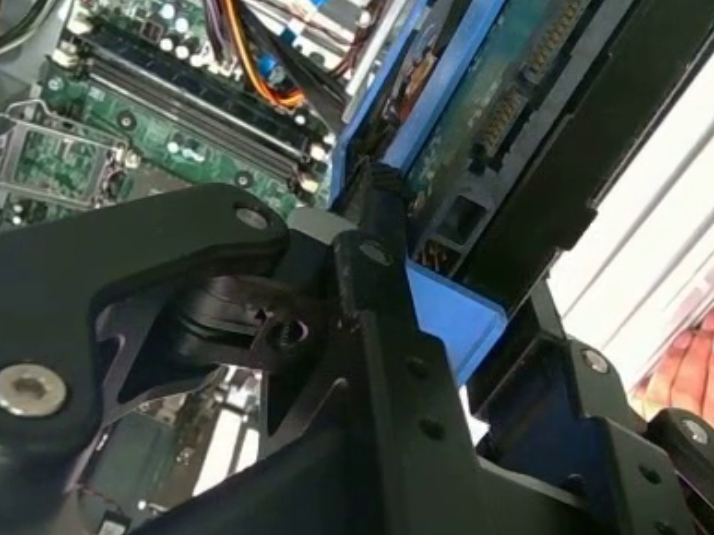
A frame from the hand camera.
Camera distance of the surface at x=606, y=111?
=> About 116 millimetres.
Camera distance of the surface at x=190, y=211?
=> About 107 millimetres.
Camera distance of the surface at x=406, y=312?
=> About 107 millimetres.
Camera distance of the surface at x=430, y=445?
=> About 81 millimetres.
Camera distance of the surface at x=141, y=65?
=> About 405 millimetres.
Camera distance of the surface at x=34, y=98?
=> About 415 millimetres.
